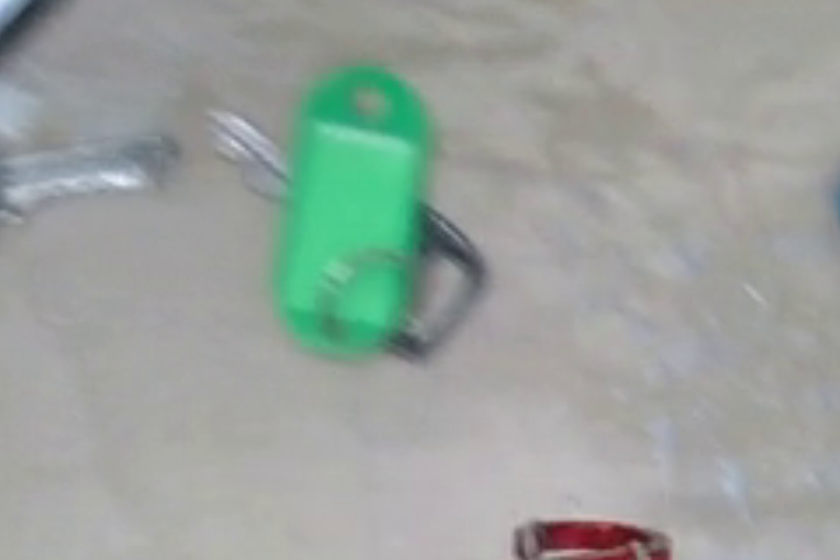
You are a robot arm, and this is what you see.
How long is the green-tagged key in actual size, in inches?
2 in
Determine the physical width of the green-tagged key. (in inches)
1 in
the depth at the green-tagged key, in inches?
9 in
